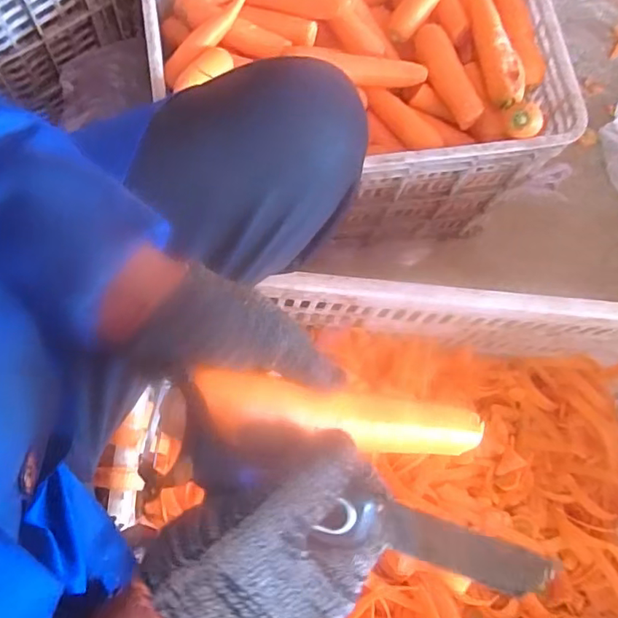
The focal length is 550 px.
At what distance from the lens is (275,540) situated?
22.1 cm

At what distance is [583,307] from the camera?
60.4 centimetres

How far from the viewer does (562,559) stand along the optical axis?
0.656 m

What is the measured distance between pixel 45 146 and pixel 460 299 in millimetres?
424

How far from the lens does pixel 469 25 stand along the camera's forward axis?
0.797m

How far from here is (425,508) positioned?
2.061ft

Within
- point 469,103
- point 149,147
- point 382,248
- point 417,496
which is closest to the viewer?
point 149,147

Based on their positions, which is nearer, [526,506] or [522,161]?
[526,506]

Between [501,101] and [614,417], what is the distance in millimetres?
425

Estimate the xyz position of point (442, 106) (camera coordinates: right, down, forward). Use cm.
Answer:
(17.1, -26.4, 76.7)

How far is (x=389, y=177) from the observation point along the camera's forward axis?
716mm

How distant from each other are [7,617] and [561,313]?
570mm

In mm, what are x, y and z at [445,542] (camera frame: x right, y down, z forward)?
(58, 103, 239)

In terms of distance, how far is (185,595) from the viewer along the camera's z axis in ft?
0.735

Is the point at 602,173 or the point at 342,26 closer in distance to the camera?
the point at 342,26

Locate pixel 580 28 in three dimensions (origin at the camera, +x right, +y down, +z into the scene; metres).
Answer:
(0.507, -0.527, 1.143)

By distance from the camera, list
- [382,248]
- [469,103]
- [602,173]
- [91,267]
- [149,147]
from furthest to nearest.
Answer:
[602,173]
[382,248]
[469,103]
[149,147]
[91,267]

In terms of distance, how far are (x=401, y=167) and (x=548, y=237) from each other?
0.430m

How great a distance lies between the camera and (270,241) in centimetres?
42.2

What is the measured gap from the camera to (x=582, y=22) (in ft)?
3.771

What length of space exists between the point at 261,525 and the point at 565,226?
3.084ft

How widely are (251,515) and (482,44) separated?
0.736 metres

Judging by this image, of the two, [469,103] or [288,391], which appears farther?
[469,103]
